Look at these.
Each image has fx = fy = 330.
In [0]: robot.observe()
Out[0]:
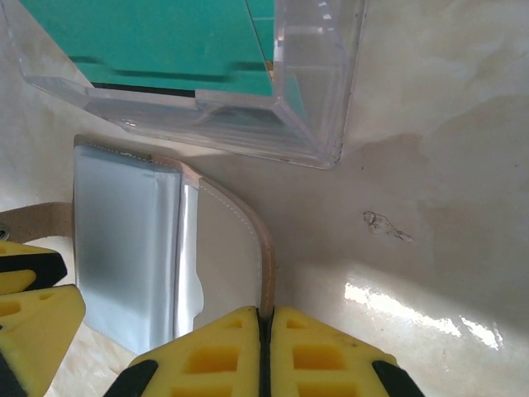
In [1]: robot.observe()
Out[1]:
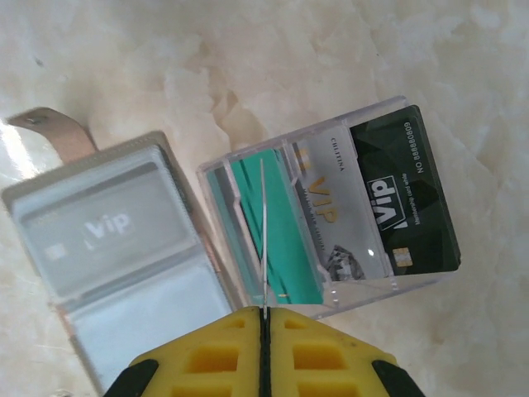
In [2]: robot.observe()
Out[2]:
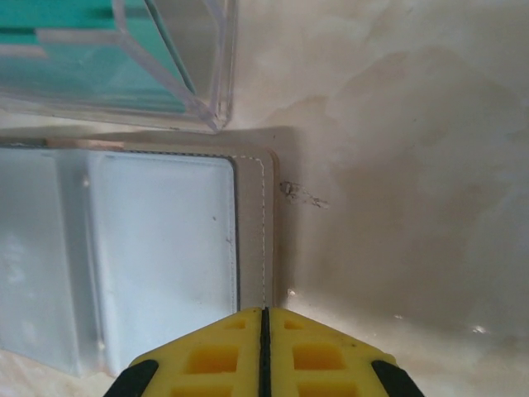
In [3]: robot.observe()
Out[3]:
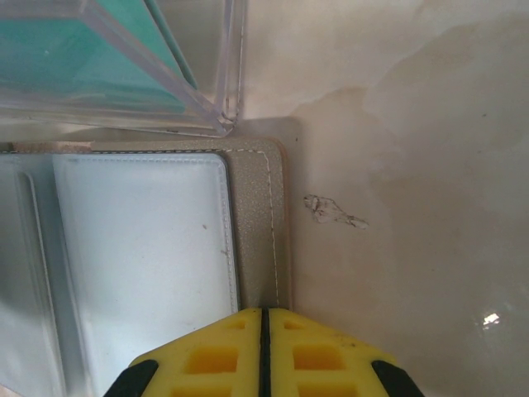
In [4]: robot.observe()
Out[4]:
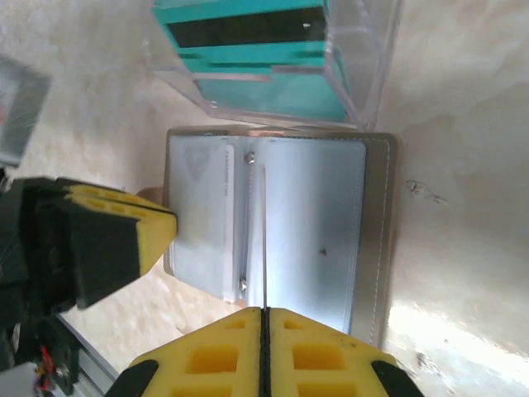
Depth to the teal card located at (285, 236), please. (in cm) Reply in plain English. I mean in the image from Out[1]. The camera sees the teal card located at (285, 236) at a depth of 18.4 cm.
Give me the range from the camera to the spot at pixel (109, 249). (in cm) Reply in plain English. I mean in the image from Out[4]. In camera coordinates, the spot at pixel (109, 249) has a depth of 17.0 cm.
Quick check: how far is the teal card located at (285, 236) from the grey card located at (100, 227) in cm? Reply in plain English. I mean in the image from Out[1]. The segment joining the teal card located at (285, 236) and the grey card located at (100, 227) has a length of 11.4 cm.
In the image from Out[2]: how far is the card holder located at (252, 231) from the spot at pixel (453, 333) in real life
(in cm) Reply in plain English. The distance separating the spot at pixel (453, 333) and the card holder located at (252, 231) is roughly 6.9 cm.
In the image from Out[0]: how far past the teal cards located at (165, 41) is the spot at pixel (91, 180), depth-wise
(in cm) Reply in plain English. Along the optical axis, the spot at pixel (91, 180) is offset behind the teal cards located at (165, 41) by 6.8 cm.
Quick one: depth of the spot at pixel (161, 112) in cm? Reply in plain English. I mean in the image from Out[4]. The range from the camera to the spot at pixel (161, 112) is 23.1 cm.
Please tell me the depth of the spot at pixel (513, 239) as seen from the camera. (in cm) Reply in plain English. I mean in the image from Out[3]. As far as I can tell, the spot at pixel (513, 239) is 7.1 cm from the camera.
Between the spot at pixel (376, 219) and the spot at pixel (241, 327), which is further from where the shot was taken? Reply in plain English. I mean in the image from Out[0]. As for the spot at pixel (241, 327) and the spot at pixel (376, 219), the farther away is the spot at pixel (376, 219).
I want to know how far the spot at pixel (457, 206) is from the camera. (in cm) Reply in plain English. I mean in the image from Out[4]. The spot at pixel (457, 206) has a depth from the camera of 12.3 cm.
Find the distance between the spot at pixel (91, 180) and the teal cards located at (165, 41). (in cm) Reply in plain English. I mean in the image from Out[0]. The teal cards located at (165, 41) lie at a distance from the spot at pixel (91, 180) of about 9.5 cm.
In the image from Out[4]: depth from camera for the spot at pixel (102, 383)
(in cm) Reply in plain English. The range from the camera to the spot at pixel (102, 383) is 32.5 cm.
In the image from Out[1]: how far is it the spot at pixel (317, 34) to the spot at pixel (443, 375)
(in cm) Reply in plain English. The distance separating the spot at pixel (317, 34) and the spot at pixel (443, 375) is roughly 27.2 cm.
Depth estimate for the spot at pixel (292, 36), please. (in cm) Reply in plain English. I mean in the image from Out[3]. The z-distance from the camera to the spot at pixel (292, 36) is 7.7 cm.
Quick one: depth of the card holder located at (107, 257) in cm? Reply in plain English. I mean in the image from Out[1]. The distance between the lens and the card holder located at (107, 257) is 20.1 cm.
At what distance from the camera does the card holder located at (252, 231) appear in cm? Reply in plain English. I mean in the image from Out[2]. Along the camera's viewing axis, the card holder located at (252, 231) is 10.7 cm out.
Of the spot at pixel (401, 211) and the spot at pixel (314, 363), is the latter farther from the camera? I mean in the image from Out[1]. Nope.
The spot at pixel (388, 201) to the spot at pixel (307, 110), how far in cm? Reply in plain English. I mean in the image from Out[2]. Between the spot at pixel (388, 201) and the spot at pixel (307, 110), the distance is 3.7 cm.
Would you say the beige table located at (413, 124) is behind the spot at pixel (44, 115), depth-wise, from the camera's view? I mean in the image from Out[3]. Nope.
